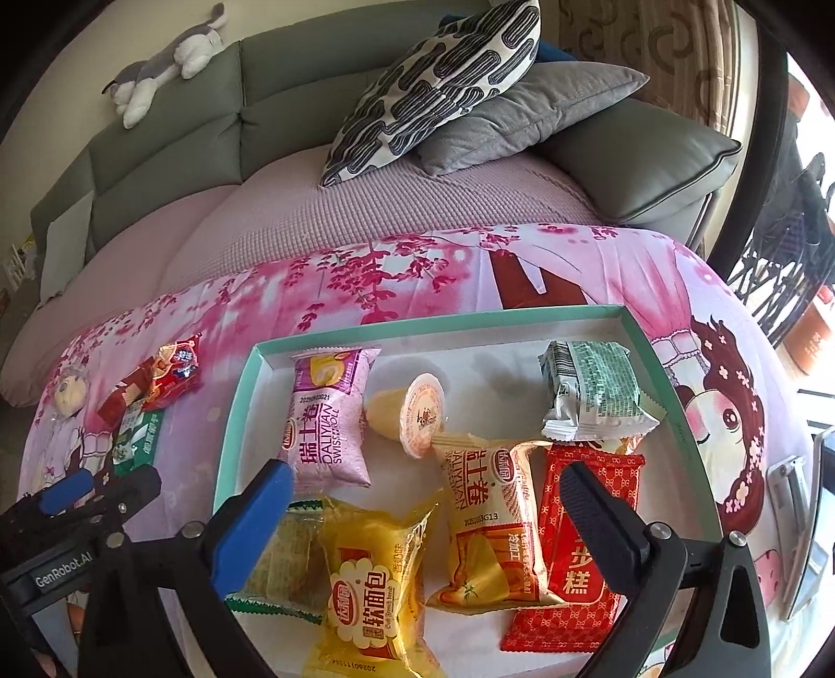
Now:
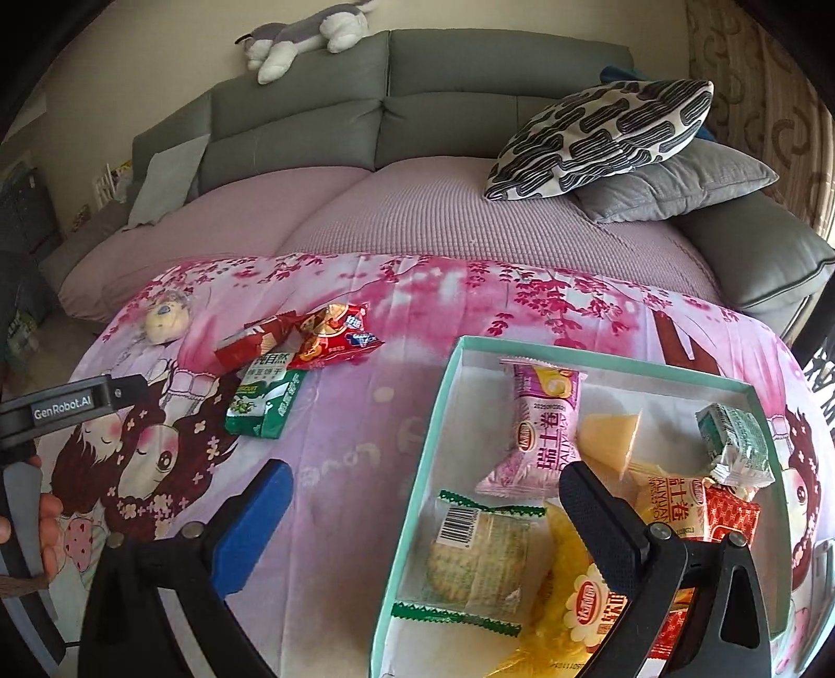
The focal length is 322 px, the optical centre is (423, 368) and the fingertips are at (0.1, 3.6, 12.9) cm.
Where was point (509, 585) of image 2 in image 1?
[298, 579]
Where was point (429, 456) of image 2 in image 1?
[230, 466]
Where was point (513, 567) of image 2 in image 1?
[299, 561]
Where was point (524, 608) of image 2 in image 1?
[319, 600]
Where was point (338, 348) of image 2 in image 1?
[171, 384]
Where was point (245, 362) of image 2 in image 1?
[118, 415]
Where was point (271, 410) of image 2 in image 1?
[137, 451]
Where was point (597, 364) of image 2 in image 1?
[394, 334]
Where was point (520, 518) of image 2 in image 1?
[303, 513]
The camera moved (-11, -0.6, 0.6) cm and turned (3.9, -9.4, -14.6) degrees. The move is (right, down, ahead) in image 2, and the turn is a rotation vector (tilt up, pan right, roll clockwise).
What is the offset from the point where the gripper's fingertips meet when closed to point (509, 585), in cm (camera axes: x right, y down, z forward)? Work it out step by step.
Match in image 1: (298, 579)
Lens distortion: too large to triangulate
Depth ≈ 12.6 cm
Right of the camera ≈ 4.2 cm
Down from the camera ≈ 10.6 cm
From the fingertips = (right, down, depth) − fingertips = (4.2, 10.6, 12.6) − (0.1, 3.6, 12.9) = (4.1, 7.0, -0.3) cm
Between the fingers? no
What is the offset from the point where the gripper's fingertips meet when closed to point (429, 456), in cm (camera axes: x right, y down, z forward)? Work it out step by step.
Match in image 1: (230, 466)
Lens distortion: too large to triangulate
Depth ≈ 18.0 cm
Right of the camera ≈ 0.4 cm
Down from the camera ≈ 5.1 cm
From the fingertips = (right, down, depth) − fingertips = (0.4, 5.1, 18.0) − (0.1, 3.6, 12.9) = (0.3, 1.5, 5.1) cm
Between the fingers? no
